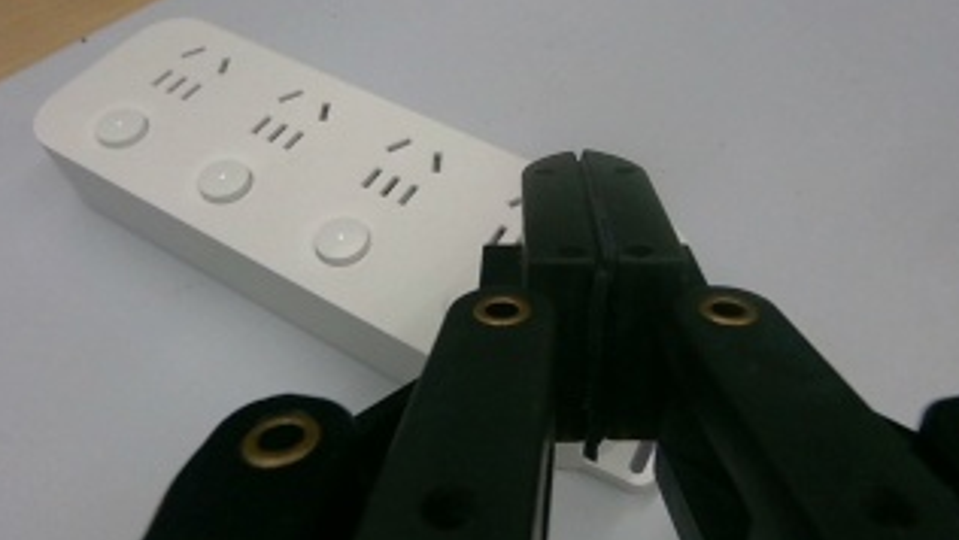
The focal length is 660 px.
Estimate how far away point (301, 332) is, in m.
0.199
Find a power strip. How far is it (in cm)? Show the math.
Position in the image: (314, 192)
Opposite edges: (222, 280), (332, 77)
Size in pixels = sqrt((332 - 222)^2 + (280 - 77)^2) = 231 px
Actual size: about 7.3 cm
Depth = focal length * actual size / size in pixels = 660 * 7.3 / 231 = 20.9 cm
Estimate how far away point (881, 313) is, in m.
0.203
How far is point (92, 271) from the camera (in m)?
0.211
